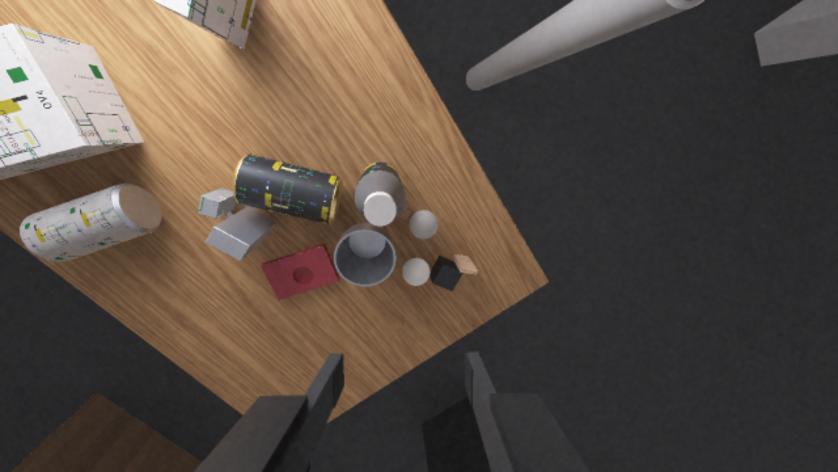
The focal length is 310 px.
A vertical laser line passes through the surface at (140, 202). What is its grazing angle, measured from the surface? 0°
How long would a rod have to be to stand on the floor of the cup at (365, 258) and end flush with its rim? 2.6 inches
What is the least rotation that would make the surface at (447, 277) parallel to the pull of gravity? 89°
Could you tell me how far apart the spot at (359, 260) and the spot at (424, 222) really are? 4.8 inches
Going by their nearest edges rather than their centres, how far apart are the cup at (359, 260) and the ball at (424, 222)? 1.2 inches
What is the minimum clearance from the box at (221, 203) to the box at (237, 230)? 0.5 inches
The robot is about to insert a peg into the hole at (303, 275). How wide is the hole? 1.2 inches
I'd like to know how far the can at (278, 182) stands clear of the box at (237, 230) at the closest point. 0.5 inches
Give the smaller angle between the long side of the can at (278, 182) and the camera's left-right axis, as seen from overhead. 16°
